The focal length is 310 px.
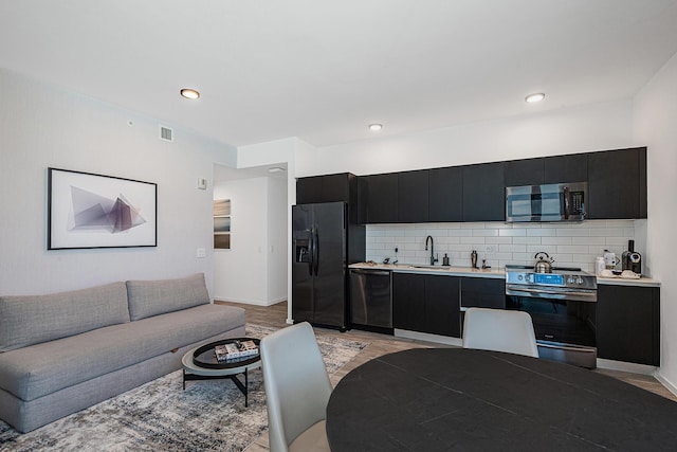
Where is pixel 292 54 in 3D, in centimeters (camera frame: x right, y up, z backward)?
(-37, 139, -253)

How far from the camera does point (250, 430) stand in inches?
85.2

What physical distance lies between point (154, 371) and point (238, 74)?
281cm

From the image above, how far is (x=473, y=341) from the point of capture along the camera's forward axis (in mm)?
1876

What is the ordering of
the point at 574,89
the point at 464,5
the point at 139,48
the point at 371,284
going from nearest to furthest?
the point at 464,5
the point at 139,48
the point at 574,89
the point at 371,284

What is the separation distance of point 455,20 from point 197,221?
3.83 metres

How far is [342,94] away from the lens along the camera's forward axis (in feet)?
10.8

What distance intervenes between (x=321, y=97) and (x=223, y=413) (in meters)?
3.04

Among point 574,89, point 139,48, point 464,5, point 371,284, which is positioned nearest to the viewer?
point 464,5

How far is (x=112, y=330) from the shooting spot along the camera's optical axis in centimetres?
287

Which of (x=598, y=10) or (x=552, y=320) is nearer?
(x=598, y=10)

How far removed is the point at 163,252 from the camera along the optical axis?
12.9 ft

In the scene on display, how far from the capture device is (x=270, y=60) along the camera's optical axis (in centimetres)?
262

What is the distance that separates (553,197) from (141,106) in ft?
15.4

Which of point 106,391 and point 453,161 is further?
point 453,161

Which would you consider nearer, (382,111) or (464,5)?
(464,5)

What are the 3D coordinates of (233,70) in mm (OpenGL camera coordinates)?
(-928, 1371, -2756)

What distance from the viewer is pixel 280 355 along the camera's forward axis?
137 cm

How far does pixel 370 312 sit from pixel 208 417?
241 centimetres

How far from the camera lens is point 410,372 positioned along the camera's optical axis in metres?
1.38

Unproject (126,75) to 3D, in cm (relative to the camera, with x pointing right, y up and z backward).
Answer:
(-191, 135, -282)

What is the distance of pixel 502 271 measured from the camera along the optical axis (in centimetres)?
369

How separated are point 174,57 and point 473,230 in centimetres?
383
